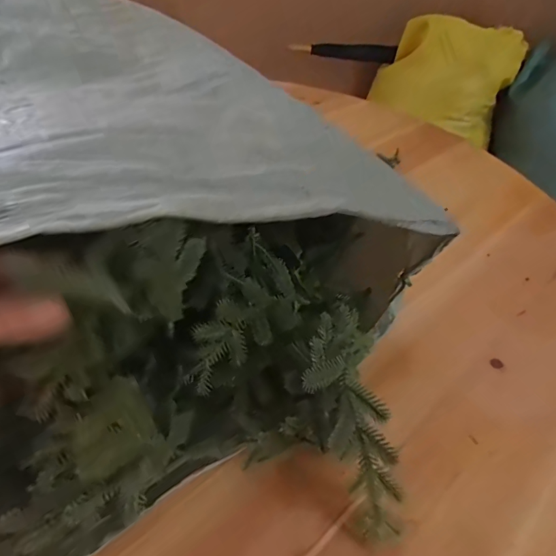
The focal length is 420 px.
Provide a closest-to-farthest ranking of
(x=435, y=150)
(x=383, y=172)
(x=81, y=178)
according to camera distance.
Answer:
(x=81, y=178) → (x=383, y=172) → (x=435, y=150)

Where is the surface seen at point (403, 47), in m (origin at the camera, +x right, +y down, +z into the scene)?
(0.348, -0.635, 1.089)

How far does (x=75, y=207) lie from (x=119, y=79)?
0.190m

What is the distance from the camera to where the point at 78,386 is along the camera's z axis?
0.255 metres

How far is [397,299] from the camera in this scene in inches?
15.13

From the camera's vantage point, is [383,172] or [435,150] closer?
[383,172]

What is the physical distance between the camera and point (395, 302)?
1.266ft

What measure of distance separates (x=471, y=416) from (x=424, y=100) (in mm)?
1043

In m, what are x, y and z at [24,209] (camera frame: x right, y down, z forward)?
(-0.121, -0.033, 0.208)

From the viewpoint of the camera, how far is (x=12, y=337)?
0.677ft

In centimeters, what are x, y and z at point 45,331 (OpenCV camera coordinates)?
(-11.2, 2.5, 21.5)

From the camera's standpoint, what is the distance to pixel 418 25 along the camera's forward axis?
1005mm

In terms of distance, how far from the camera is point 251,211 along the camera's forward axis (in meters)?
0.255

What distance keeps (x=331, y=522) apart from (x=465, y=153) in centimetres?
50.7

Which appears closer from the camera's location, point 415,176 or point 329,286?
point 329,286

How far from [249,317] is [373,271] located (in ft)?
0.548

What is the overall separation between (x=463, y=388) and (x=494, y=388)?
0.026 meters

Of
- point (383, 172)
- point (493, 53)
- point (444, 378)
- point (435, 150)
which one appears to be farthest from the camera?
point (493, 53)

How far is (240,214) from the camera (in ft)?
0.818

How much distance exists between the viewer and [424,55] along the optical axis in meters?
1.044

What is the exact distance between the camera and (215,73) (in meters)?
0.364

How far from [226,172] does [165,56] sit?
0.594ft

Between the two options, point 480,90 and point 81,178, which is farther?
point 480,90
